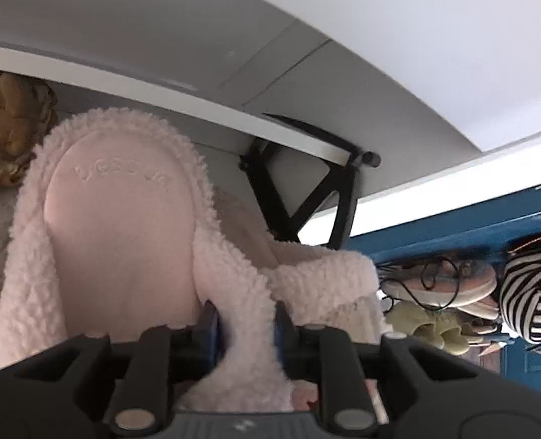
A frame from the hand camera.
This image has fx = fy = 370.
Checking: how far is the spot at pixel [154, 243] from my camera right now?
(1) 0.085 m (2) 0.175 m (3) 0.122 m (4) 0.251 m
3
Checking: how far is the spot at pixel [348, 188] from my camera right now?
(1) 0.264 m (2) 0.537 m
1
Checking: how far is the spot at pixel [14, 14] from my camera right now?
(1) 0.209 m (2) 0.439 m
1
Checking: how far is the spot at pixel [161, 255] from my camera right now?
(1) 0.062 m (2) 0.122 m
2
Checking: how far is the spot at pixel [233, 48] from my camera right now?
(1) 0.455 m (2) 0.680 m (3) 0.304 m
3
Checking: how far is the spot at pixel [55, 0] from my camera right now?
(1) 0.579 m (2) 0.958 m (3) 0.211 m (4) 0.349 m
3
